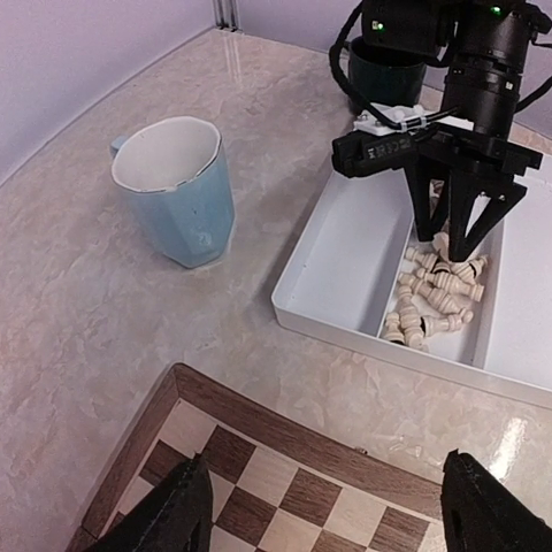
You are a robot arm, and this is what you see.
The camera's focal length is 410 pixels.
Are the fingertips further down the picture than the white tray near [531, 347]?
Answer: Yes.
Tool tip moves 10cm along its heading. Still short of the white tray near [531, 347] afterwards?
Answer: Yes.
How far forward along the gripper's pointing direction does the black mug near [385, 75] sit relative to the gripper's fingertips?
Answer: Roughly 37.7cm.
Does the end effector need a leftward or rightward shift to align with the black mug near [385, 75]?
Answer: Right.
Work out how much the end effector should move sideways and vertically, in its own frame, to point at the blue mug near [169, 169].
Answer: 12.4cm left, 2.9cm up.
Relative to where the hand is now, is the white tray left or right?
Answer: Right.
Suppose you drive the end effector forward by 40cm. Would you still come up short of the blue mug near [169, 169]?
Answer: No.
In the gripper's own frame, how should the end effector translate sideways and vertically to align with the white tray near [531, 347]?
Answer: 17.6cm right, 10.0cm down.
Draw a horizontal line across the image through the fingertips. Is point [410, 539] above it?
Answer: No.
